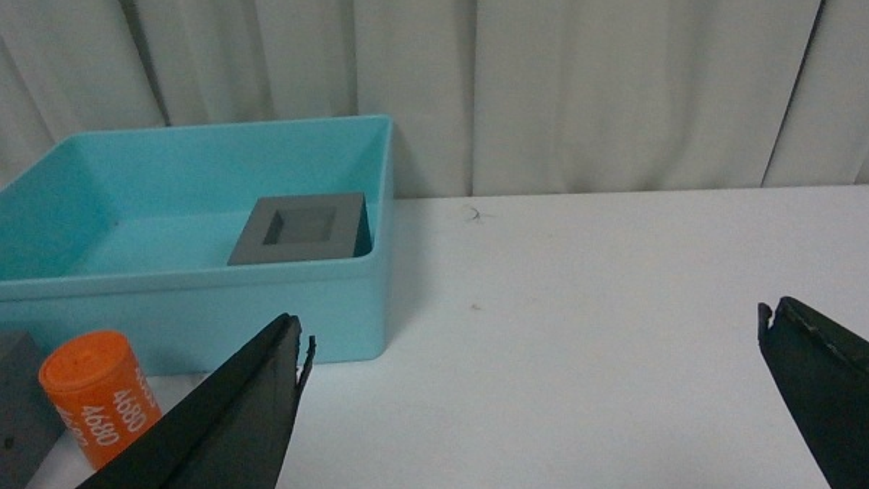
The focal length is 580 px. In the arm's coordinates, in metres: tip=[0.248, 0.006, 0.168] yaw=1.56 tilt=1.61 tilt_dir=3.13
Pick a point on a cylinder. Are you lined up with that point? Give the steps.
Cylinder: pixel (93, 395)
Going straight down, the gripper lands: below the image
Offset right in the image ≈ -0.221 m
Offset up in the image ≈ 0.150 m
Image right, in the arm's axes = (cos(yaw), sin(yaw)) = (cos(1.56), sin(1.56)) = (0.011, 1.000)
Image up, in the arm's axes = (-sin(yaw), cos(yaw)) = (-1.000, 0.011)
Move = offset right · image right + offset up · image up = -0.221 · (0.011, 1.000) + 0.150 · (-1.000, 0.011) = (-0.152, -0.219) m
Goal = tip + move = (0.248, 0.006) + (-0.152, -0.219) = (0.096, -0.213) m
Length of the move = √((-0.152)² + (-0.219)²) = 0.267 m
Lined up (within 0.02 m)? 0.267 ≥ 0.02, so no
